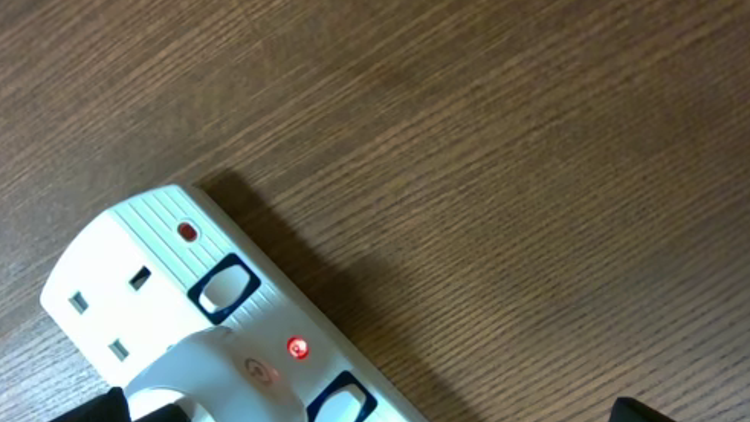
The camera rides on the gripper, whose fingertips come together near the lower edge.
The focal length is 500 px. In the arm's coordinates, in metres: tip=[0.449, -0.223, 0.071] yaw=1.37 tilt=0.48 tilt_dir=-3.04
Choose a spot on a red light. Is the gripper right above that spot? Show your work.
Red light: at (297, 347)
Where the gripper would land: (403, 345)
Error right in the picture ~ -0.032 m
Error up in the picture ~ 0.003 m
Picture right, in the arm's axes = (cos(yaw), sin(yaw)) = (cos(1.37), sin(1.37)) = (0.199, 0.980)
Picture up, in the arm's axes = (-sin(yaw), cos(yaw)) = (-0.980, 0.199)
Move = error right * picture right + error up * picture up = -0.032 * (0.199, 0.980) + 0.003 * (-0.980, 0.199) = (-0.009, -0.031) m
Target = tip + move = (0.449, -0.223) + (-0.009, -0.031) = (0.440, -0.254) m
Distance to move = sqrt((-0.009)**2 + (-0.031)**2) = 0.032 m
Lined up (within 0.02 m)? 0.032 >= 0.02, so no
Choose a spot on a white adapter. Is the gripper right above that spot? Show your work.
White adapter: at (214, 409)
Where the gripper would land: (403, 345)
Error right in the picture ~ -0.042 m
Error up in the picture ~ -0.006 m
Picture right, in the arm's axes = (cos(yaw), sin(yaw)) = (cos(1.37), sin(1.37)) = (0.199, 0.980)
Picture up, in the arm's axes = (-sin(yaw), cos(yaw)) = (-0.980, 0.199)
Move = error right * picture right + error up * picture up = -0.042 * (0.199, 0.980) + (-0.006) * (-0.980, 0.199) = (-0.002, -0.042) m
Target = tip + move = (0.449, -0.223) + (-0.002, -0.042) = (0.447, -0.265) m
Distance to move = sqrt((-0.002)**2 + (-0.042)**2) = 0.042 m
Lined up (within 0.02 m)? 0.042 >= 0.02, so no
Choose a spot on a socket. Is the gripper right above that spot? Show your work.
Socket: at (144, 263)
Where the gripper would land: (403, 345)
Error right in the picture ~ -0.084 m
Error up in the picture ~ 0.029 m
Picture right, in the arm's axes = (cos(yaw), sin(yaw)) = (cos(1.37), sin(1.37)) = (0.199, 0.980)
Picture up, in the arm's axes = (-sin(yaw), cos(yaw)) = (-0.980, 0.199)
Move = error right * picture right + error up * picture up = -0.084 * (0.199, 0.980) + 0.029 * (-0.980, 0.199) = (-0.045, -0.077) m
Target = tip + move = (0.449, -0.223) + (-0.045, -0.077) = (0.404, -0.300) m
Distance to move = sqrt((-0.045)**2 + (-0.077)**2) = 0.089 m
Lined up (within 0.02 m)? 0.089 >= 0.02, so no
